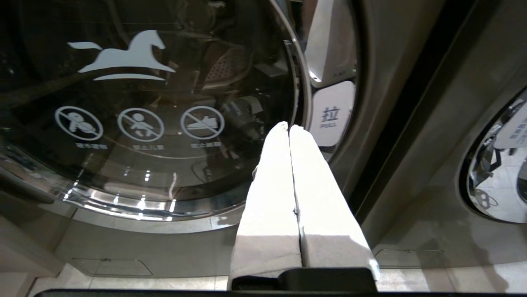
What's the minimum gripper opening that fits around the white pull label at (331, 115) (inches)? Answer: ~2 in.
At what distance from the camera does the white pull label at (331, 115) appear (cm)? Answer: ~33 cm.
